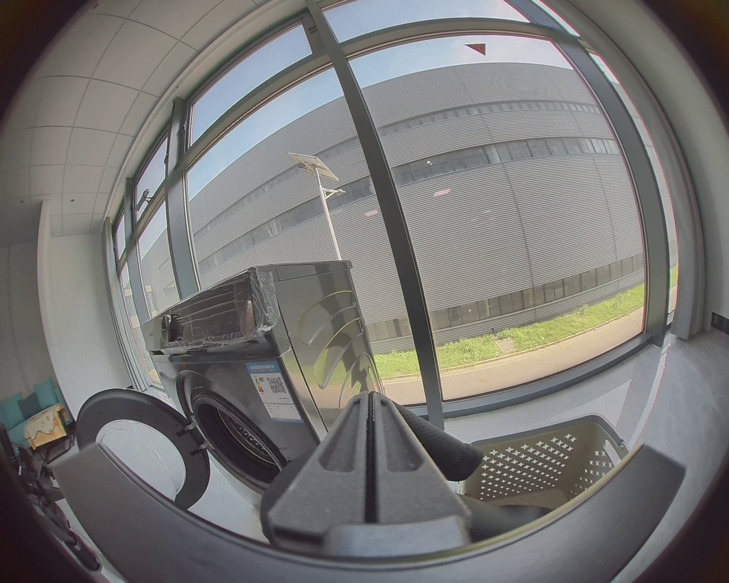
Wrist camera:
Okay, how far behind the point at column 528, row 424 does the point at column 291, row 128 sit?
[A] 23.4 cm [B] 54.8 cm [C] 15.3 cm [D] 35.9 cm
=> [A]
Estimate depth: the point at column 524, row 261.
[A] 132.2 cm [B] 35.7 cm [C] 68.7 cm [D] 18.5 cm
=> [C]
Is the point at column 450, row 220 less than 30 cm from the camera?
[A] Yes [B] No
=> [B]
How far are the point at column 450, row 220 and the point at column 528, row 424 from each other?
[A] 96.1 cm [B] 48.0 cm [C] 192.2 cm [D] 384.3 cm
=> [A]
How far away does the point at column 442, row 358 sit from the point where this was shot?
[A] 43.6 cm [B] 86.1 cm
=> [B]
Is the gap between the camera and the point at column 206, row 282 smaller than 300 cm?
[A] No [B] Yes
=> [B]
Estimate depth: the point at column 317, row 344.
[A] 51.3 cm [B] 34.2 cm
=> [B]
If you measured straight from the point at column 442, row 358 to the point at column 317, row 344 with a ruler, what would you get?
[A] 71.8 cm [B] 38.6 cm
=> [A]
